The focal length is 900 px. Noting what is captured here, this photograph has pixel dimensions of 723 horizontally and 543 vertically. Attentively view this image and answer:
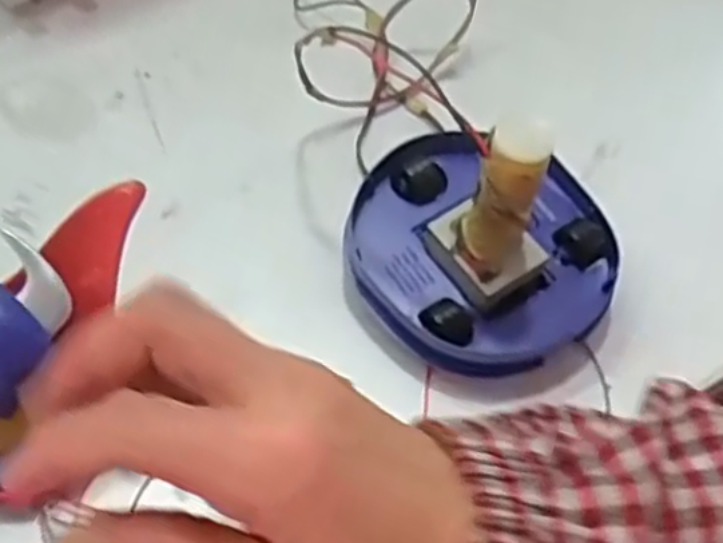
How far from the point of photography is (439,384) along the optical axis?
362 millimetres

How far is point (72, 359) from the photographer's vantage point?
0.238 meters

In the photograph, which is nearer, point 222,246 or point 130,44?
point 222,246

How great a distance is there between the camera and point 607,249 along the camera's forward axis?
1.253 ft

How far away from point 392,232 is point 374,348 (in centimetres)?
5.1

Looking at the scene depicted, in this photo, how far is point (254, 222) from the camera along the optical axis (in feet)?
1.348

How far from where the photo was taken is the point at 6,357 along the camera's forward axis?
0.987 ft

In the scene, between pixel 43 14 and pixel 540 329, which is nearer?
pixel 540 329

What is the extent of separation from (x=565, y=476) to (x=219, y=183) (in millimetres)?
234

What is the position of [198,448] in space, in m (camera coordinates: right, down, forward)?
(-0.039, 0.043, 0.218)

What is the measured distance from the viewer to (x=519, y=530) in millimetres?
237

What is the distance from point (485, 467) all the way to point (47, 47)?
34.1cm

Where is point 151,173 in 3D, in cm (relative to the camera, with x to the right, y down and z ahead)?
(-9.8, -4.6, 42.1)

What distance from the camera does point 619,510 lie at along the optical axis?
24.4 cm

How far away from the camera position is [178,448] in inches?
8.61

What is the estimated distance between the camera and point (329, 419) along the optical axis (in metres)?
0.228

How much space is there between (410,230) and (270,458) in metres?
0.186

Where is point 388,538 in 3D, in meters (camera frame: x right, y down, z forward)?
(0.007, 0.066, 0.223)

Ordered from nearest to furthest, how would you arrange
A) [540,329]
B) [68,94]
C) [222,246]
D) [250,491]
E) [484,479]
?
1. [250,491]
2. [484,479]
3. [540,329]
4. [222,246]
5. [68,94]

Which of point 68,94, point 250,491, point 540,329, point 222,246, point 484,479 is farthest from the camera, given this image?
point 68,94

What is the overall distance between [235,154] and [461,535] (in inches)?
9.96

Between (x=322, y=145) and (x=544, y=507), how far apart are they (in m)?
0.236

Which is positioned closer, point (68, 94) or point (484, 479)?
point (484, 479)
